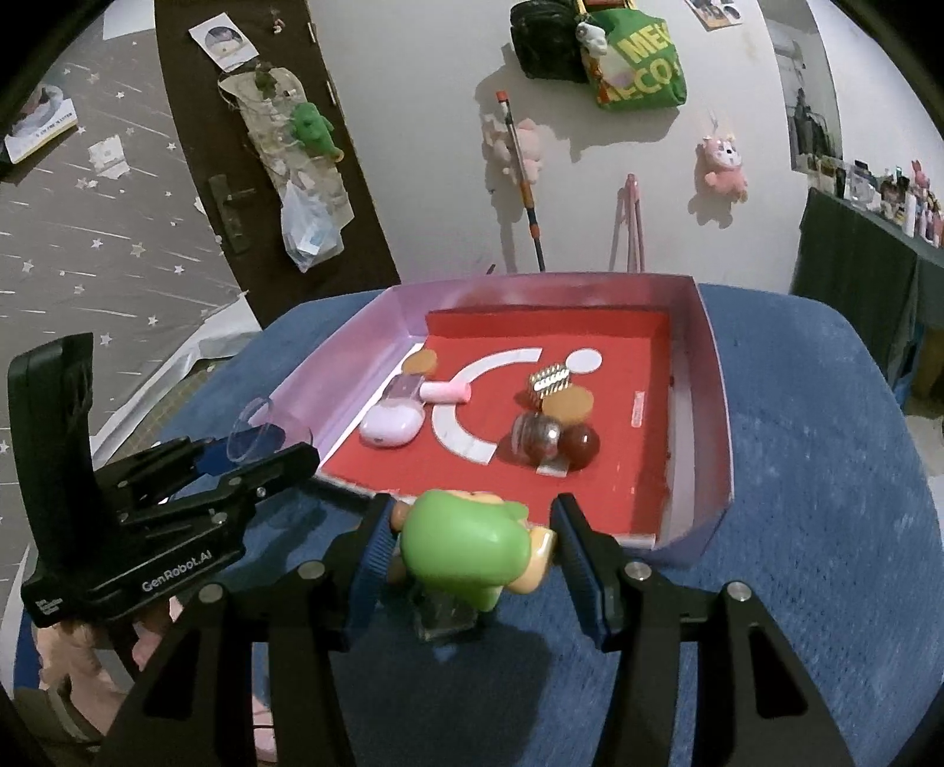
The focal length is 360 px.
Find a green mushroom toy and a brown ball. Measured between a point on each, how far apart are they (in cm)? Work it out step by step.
Green mushroom toy: at (470, 547), depth ≈ 9.2 cm
Brown ball: at (578, 443), depth ≈ 21.6 cm
Gap across the image ≈ 6.7 cm
Depth gap = 21.6 - 9.2 = 12.4 cm
Straight-line distance = sqrt(gap across the image^2 + depth gap^2) = sqrt(6.7^2 + 12.4^2) = 14.1 cm
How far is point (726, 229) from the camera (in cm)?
100.6
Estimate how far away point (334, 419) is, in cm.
33.3
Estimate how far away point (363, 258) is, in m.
1.359
